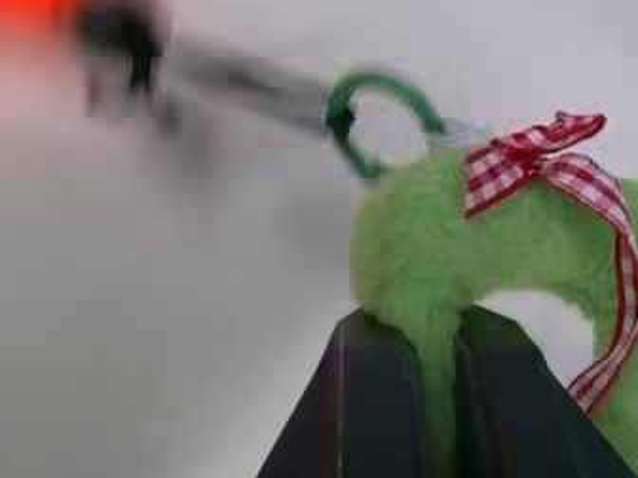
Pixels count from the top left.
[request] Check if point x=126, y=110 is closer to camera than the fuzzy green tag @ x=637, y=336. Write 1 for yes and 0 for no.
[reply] 0
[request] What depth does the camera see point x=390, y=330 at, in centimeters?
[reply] 8.5 centimeters.
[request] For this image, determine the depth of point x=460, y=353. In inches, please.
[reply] 3.3 inches.
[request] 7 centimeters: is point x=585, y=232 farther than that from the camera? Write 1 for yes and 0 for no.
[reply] 1
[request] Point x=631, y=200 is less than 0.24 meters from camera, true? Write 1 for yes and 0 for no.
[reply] 1
